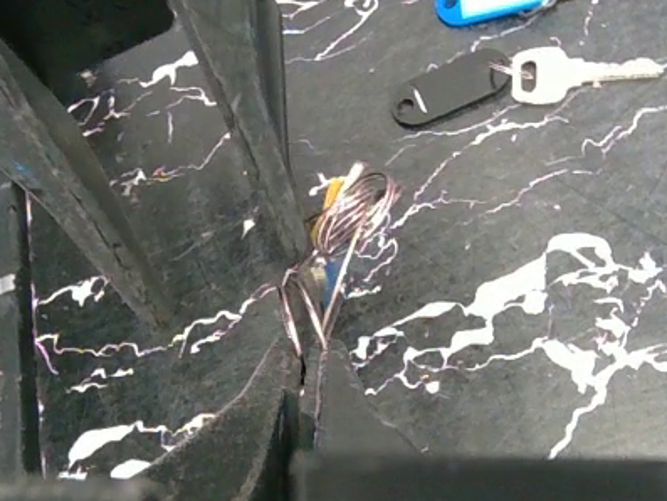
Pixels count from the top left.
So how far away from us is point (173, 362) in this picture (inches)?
About 10.6 inches.
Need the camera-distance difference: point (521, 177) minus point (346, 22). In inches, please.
About -2.2 inches.
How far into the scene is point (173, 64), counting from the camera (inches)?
About 13.3 inches.
